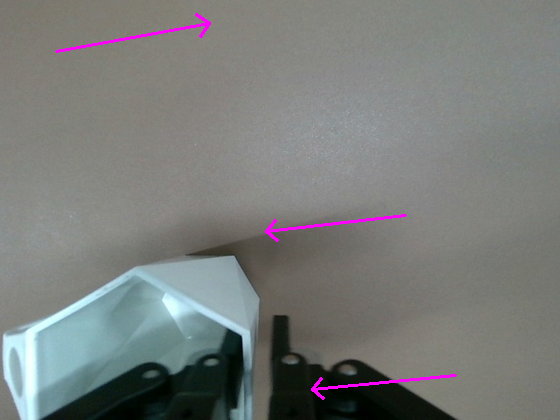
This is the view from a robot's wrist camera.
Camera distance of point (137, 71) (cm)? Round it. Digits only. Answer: 20
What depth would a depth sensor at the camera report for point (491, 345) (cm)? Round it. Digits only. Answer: 20
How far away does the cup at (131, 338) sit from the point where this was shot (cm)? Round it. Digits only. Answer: 17
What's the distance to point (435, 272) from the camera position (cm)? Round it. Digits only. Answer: 20
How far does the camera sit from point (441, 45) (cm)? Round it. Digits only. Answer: 19
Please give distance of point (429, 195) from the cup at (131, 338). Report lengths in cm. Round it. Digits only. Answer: 18
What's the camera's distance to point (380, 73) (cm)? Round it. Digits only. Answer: 20
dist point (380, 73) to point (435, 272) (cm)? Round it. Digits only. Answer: 12
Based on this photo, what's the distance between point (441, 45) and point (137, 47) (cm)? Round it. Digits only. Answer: 18
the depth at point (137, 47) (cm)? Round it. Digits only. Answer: 20
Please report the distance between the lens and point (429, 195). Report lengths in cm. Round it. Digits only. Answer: 20
